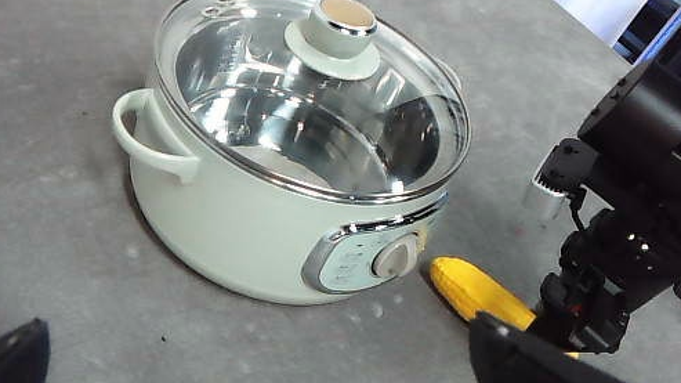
(1) Hey, the place where the pot at <297, 143> is: how would the lid at <355, 122> have to move to get there, in the camera's left/right, up/down and forward/back? I need it in cm. Use signs: + is left and down and forward. Format: JSON
Solution: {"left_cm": 5.1, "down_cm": 1.7, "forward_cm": 1.7}
(2) Does the pot at <297, 143> have a width below 12 centimetres? Format: JSON
Solution: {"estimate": false}
